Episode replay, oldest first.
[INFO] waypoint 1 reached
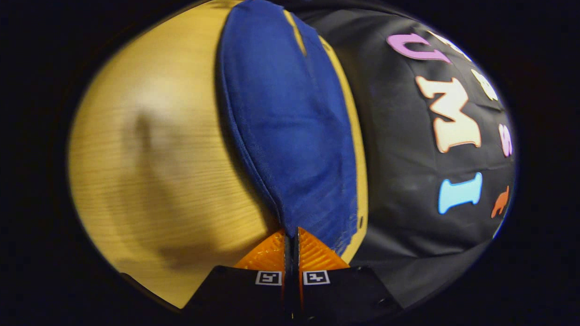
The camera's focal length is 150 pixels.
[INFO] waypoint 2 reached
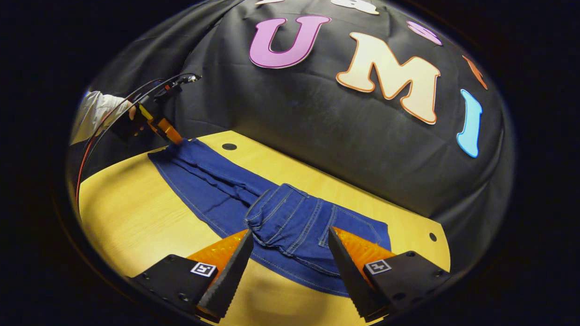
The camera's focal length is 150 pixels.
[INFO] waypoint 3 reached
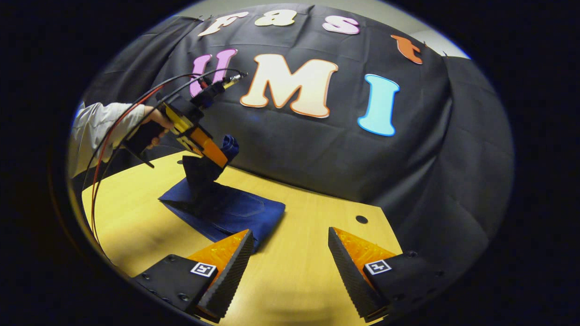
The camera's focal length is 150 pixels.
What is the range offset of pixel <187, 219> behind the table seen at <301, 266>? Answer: Pixel <187, 219> is 42 mm farther back.
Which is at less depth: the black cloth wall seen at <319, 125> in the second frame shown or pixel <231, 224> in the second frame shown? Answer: It looks like pixel <231, 224> in the second frame shown is nearer.
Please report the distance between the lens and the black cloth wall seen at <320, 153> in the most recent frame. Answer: It's roughly 562 mm from the lens.
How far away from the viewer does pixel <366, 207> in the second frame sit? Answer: I'd say 398 mm.
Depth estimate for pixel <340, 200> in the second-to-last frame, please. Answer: Its depth is about 407 mm.
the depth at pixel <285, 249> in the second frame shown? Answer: Close to 201 mm.
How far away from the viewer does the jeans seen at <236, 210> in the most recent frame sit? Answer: Roughly 371 mm from the viewpoint.
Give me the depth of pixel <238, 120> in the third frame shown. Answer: Around 588 mm.
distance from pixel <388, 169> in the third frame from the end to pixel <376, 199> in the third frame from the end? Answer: About 159 mm apart.
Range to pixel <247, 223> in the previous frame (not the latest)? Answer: The camera is 209 mm from pixel <247, 223> in the previous frame (not the latest).
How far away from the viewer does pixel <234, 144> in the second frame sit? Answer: Looks like 541 mm.
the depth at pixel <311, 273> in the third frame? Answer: 251 mm.
